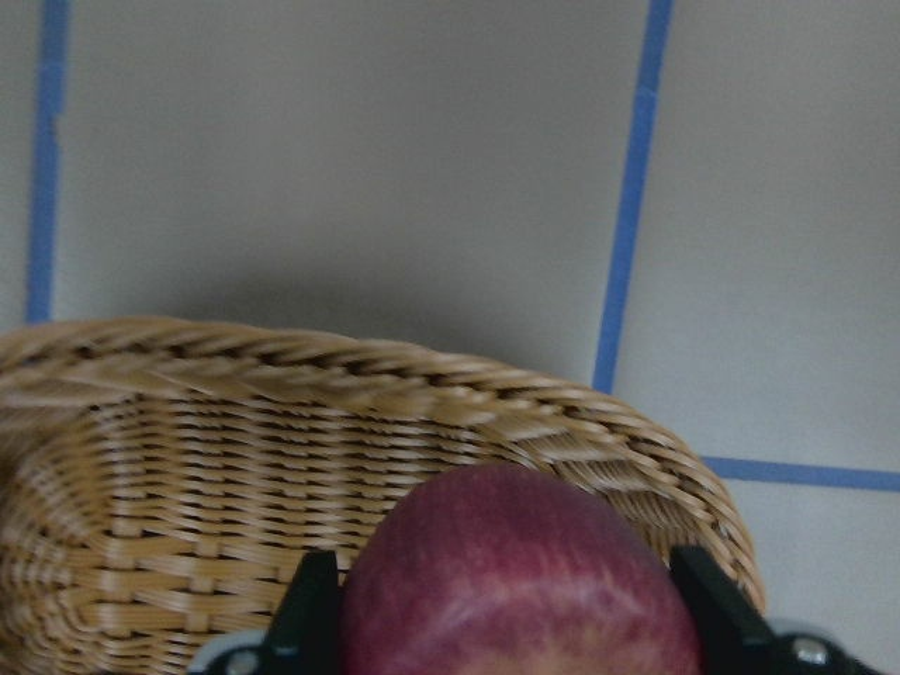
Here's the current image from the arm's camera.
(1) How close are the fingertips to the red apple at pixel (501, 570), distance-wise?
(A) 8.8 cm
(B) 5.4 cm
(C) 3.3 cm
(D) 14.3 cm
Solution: C
